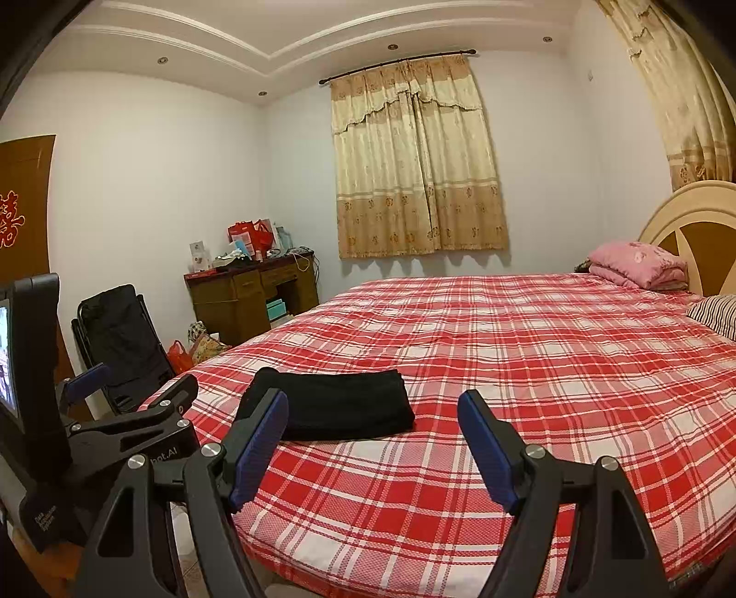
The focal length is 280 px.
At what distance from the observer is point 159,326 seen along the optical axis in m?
1.76

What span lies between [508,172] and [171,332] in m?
3.12

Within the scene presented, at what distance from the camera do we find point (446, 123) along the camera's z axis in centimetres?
201.4

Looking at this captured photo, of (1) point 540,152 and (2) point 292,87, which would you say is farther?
(2) point 292,87

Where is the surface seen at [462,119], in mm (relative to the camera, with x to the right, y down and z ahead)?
(805, -1725, 1954)

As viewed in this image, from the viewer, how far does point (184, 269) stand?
1976mm

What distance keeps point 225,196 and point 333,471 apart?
281.5 cm

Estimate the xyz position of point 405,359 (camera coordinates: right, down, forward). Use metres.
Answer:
(0.075, 0.097, 0.628)

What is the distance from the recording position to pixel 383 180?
2.37 metres

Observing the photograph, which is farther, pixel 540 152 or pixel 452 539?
pixel 540 152

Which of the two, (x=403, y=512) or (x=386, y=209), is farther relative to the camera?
(x=386, y=209)

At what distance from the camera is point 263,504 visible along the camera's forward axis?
0.28 m

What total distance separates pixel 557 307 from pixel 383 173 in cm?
204.8

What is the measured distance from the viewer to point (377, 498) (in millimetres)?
288

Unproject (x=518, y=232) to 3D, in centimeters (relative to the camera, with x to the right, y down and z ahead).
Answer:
(126.9, -72.0, 213.6)

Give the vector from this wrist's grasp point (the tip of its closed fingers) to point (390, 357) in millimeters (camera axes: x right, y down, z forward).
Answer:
(43, 59, 520)

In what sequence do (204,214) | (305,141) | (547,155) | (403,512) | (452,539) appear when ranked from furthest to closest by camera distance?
(305,141) > (204,214) > (547,155) > (403,512) > (452,539)

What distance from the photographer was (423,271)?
2.54 metres

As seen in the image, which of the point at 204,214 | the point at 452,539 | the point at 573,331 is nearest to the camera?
the point at 452,539

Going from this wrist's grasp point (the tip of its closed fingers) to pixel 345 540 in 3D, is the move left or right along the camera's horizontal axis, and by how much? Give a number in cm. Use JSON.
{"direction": "left", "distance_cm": 3.0}

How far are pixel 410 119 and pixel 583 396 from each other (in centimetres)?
255.8

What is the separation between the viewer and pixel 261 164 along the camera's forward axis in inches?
108.67

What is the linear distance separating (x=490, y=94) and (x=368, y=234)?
184.0 cm

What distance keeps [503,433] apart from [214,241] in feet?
8.99

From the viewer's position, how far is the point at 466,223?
2.23m

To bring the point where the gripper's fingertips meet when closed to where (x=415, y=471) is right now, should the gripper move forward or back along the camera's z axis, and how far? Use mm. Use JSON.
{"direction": "forward", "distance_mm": 187}

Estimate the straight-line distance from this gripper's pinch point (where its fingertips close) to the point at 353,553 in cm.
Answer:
23.5
